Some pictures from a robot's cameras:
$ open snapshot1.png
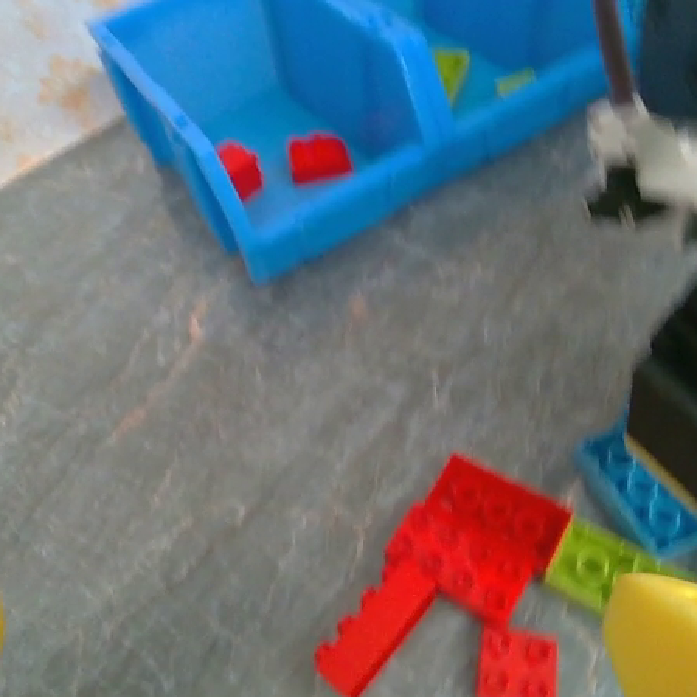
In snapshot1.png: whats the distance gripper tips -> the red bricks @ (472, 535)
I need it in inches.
8.8
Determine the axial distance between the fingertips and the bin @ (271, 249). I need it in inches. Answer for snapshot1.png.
12.4
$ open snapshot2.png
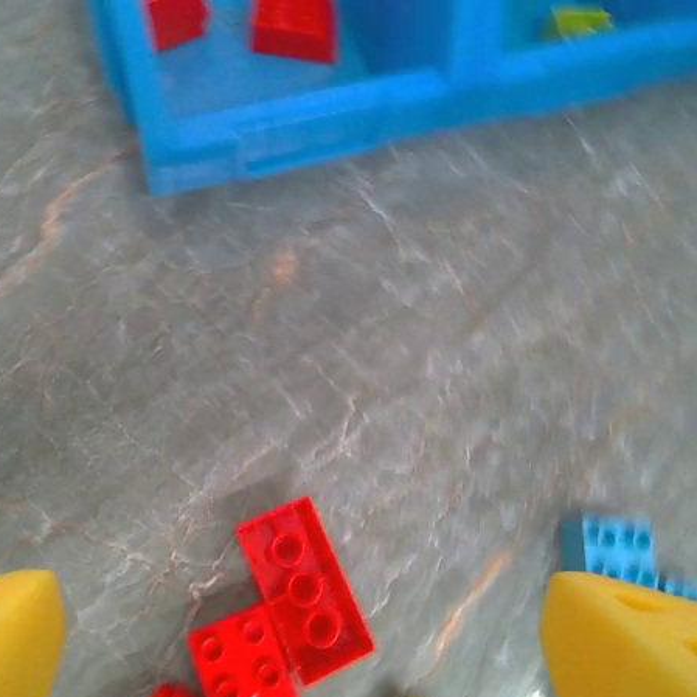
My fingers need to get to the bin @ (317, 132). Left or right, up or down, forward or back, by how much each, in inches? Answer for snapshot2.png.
right 0.2, up 2.0, forward 8.8
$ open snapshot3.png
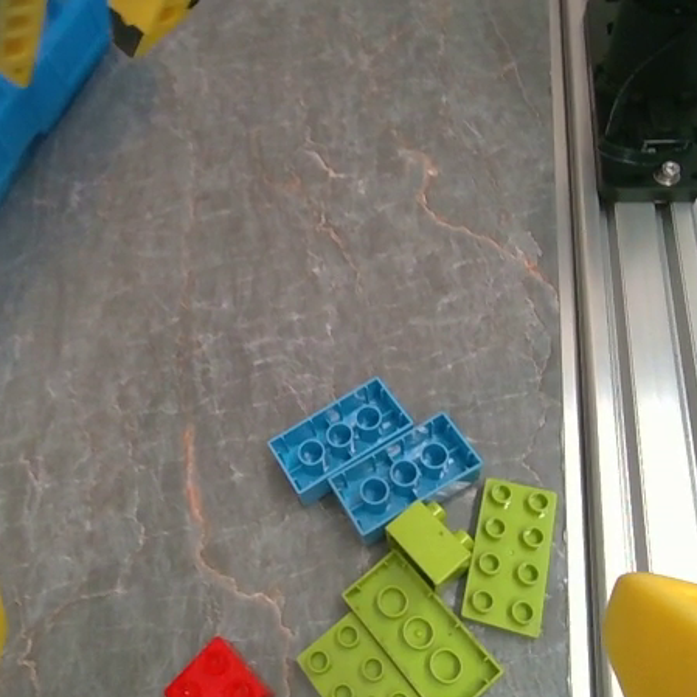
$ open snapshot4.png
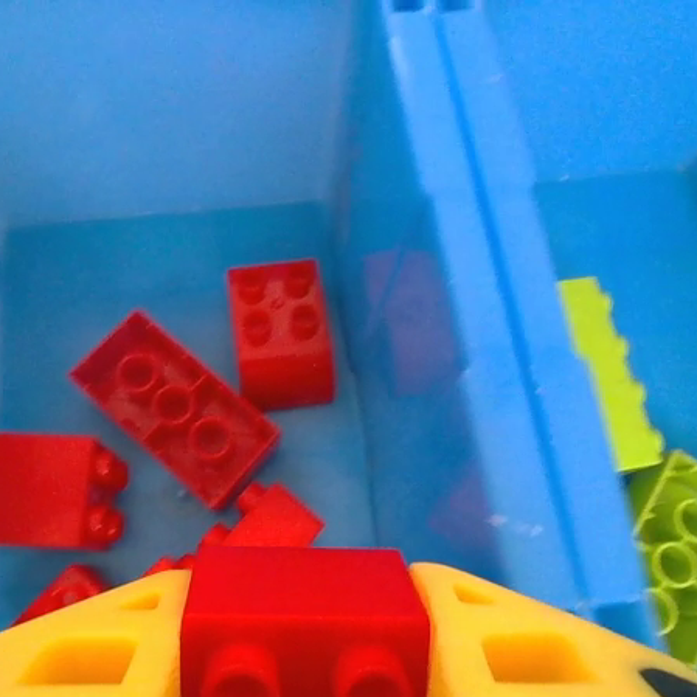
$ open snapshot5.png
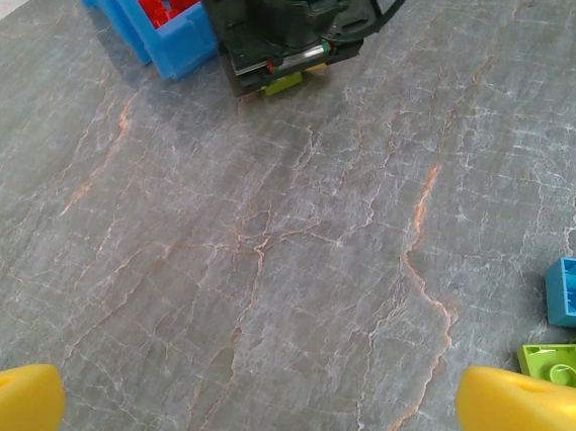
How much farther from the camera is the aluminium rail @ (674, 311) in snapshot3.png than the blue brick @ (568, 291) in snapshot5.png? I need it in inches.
4.5
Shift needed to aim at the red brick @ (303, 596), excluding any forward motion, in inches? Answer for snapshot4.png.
right 0.0, up 0.7
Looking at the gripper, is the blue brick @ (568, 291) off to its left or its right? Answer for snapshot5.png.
right
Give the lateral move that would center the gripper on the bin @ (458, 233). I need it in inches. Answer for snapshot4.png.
right 1.2
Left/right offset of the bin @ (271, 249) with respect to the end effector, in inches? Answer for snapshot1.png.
left 0.8
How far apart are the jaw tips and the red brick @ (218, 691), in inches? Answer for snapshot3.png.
7.3
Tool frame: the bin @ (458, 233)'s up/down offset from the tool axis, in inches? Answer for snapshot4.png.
up 1.8
